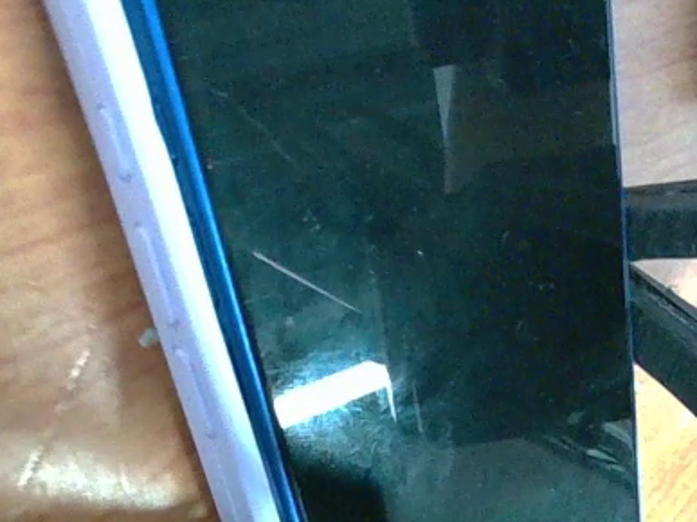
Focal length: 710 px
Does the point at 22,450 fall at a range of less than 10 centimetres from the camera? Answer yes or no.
yes
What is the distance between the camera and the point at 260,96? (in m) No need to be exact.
about 0.07 metres
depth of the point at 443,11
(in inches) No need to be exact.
about 4 inches
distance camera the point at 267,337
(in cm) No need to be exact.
about 8 centimetres
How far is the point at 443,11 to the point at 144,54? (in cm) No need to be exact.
about 4 centimetres
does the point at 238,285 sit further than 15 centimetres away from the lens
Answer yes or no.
no
